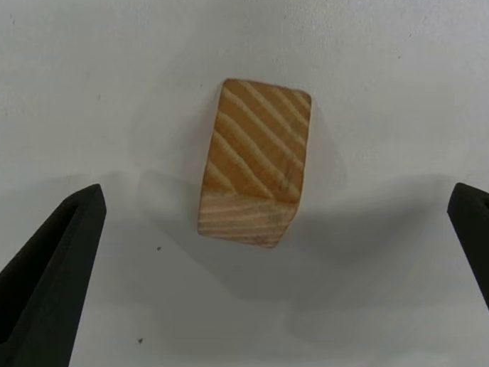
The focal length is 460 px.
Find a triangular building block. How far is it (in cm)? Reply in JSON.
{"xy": [253, 163], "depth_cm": 11.9}
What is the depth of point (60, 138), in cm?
13.3
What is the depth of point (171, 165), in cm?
13.6
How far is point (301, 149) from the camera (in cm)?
12.3
